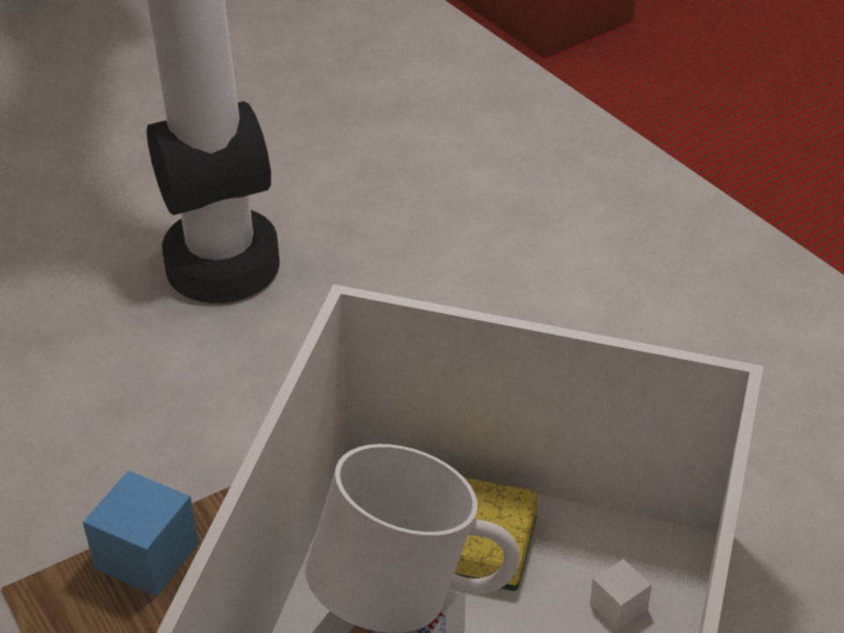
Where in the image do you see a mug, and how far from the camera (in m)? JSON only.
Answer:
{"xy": [391, 559], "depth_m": 0.869}

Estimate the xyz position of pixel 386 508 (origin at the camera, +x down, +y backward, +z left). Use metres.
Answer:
(0.126, -0.958, 0.023)

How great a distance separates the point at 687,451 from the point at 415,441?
206mm

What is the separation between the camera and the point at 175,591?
3.429 ft

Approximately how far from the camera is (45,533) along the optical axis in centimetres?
108.8

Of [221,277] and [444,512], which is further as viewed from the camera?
[221,277]

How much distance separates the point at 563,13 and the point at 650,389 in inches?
74.39

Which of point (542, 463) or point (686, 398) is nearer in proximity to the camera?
point (686, 398)

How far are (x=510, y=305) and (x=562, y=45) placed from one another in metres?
1.654

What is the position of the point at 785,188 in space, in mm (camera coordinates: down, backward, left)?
(-220, -2519, -626)

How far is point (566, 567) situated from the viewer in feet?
3.457

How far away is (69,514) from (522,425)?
34.8 cm

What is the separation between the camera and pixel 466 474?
1113mm

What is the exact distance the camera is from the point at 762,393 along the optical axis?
1187mm

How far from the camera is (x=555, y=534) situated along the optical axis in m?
1.076

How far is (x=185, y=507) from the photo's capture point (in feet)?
3.409

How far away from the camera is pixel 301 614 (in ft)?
3.366

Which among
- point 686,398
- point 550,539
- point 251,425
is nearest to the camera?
point 686,398
